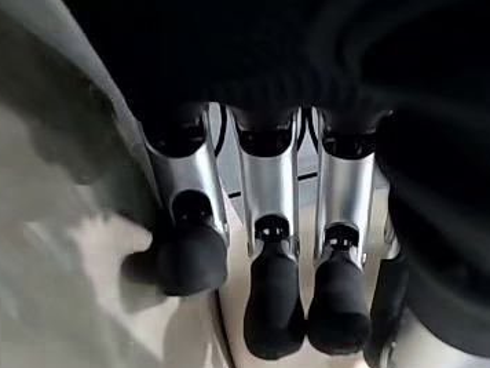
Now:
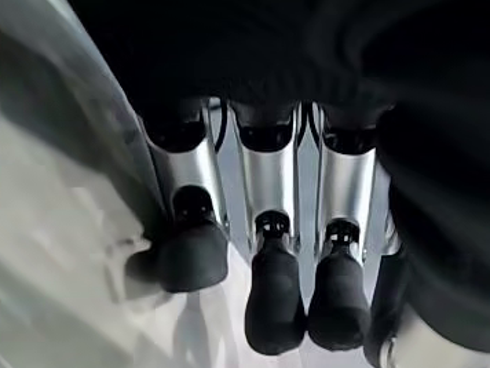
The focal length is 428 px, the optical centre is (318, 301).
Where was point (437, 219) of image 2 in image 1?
on the gripper
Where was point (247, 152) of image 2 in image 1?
on the gripper
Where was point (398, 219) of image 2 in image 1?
on the gripper
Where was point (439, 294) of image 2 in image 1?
on the gripper
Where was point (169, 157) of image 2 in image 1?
on the gripper
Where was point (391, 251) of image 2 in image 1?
on the gripper
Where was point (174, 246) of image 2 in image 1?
on the gripper
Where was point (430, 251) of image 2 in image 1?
on the gripper
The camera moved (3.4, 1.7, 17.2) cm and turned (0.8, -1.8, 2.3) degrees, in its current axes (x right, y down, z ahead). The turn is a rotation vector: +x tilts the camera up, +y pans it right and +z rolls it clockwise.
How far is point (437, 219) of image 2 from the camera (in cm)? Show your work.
In image 1: it moves with the camera, so can't triangulate
Depth by eye: about 6.7 cm
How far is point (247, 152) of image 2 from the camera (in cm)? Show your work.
In image 1: it moves with the camera, so can't triangulate
Depth by eye: about 12.7 cm
